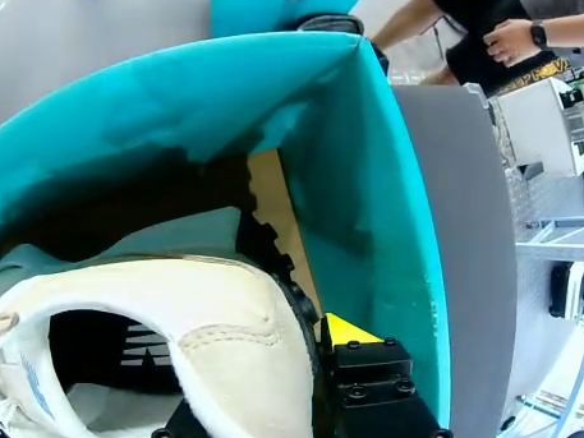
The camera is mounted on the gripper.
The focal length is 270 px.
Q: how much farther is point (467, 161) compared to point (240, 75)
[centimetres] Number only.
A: 19.1
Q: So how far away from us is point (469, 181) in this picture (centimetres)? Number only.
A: 27.6
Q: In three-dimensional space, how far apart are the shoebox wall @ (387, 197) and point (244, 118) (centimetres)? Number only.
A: 7.9
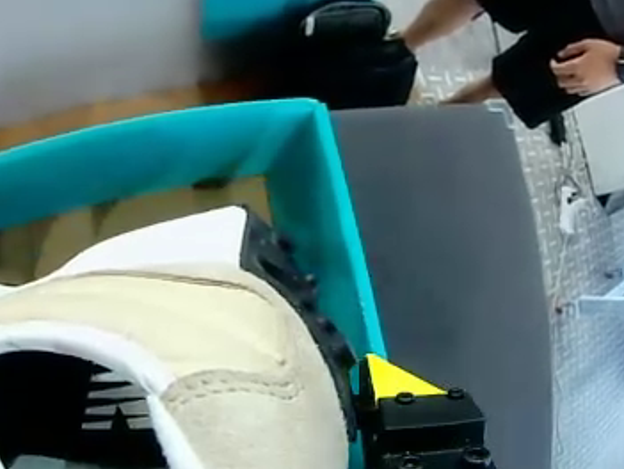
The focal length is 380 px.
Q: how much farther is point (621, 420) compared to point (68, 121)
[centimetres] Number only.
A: 74.7
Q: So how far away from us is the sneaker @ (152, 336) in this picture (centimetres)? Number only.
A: 6.8
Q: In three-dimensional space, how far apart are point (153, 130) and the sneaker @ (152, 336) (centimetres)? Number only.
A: 12.7
